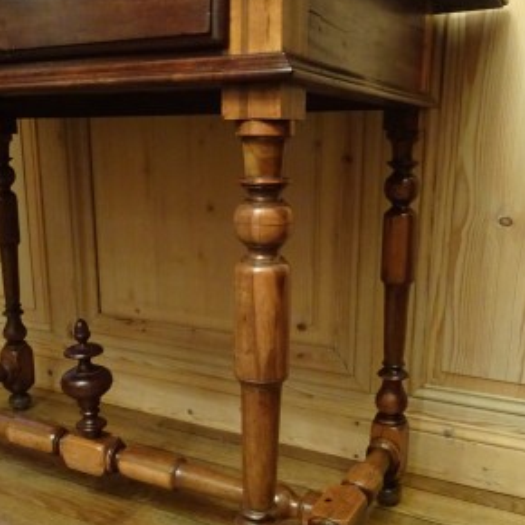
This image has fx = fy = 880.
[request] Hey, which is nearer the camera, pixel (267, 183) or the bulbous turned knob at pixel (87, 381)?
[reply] pixel (267, 183)
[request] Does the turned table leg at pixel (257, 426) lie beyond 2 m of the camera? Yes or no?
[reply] No
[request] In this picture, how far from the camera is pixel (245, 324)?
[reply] Looks like 0.756 m.
